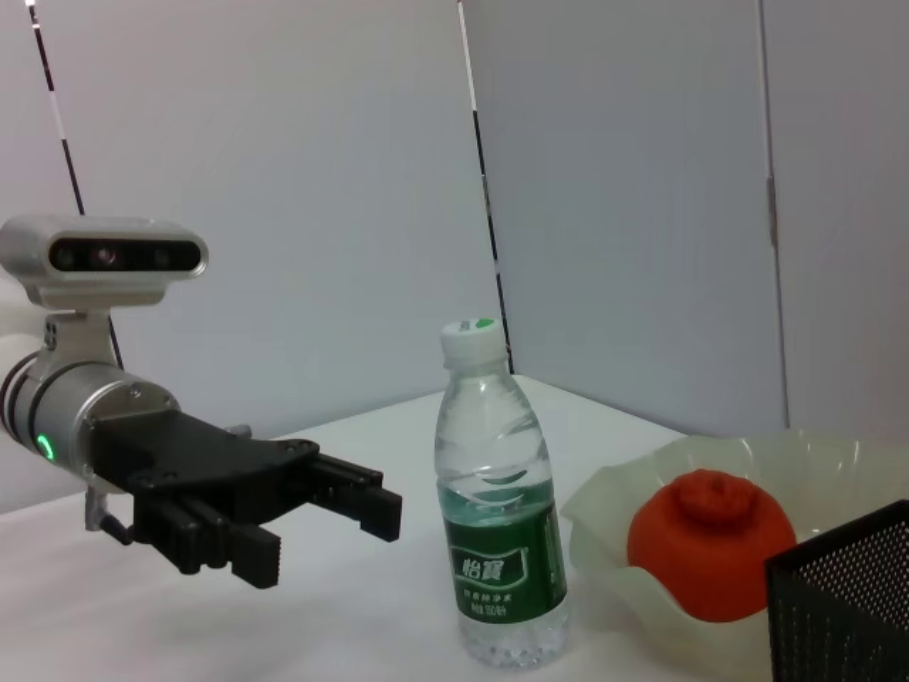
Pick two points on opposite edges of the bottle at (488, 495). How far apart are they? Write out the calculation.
Actual size ≈ 5.9 cm
Edge pixels: (439, 503), (552, 486)
Size in pixels = sqrt((552 - 439)^2 + (503 - 486)^2) = 114 px
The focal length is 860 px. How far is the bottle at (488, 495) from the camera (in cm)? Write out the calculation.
Depth = focal length * actual size / size in pixels = 860 * 5.9 / 114 = 44.5 cm
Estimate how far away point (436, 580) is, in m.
0.548
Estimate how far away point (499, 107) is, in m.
0.887
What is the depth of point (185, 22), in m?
0.804
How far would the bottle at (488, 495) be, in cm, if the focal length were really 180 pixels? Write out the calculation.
Depth = focal length * actual size / size in pixels = 180 * 5.9 / 114 = 9.3 cm
